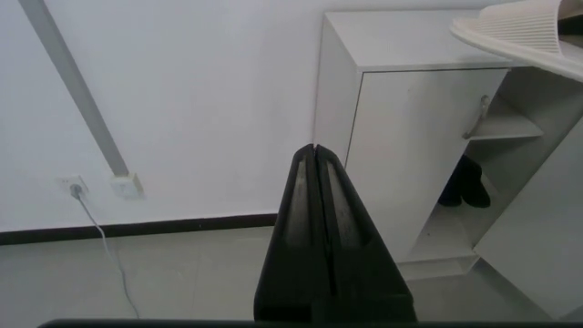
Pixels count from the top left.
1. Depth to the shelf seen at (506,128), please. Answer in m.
Roughly 0.611 metres.
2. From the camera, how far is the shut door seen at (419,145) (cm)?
Roughly 50.7 centimetres.
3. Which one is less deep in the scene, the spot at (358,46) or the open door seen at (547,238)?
The spot at (358,46).
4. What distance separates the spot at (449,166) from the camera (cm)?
Roughly 56.6 centimetres.
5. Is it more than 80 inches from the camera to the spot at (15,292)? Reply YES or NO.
NO.
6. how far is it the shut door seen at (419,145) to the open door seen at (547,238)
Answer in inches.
Roughly 18.1 inches.
